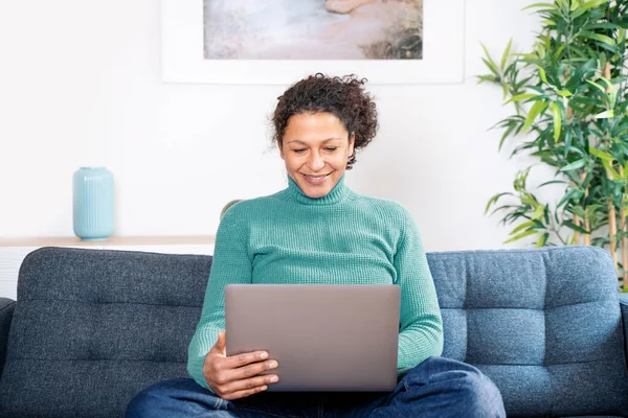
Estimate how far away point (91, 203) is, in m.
3.11
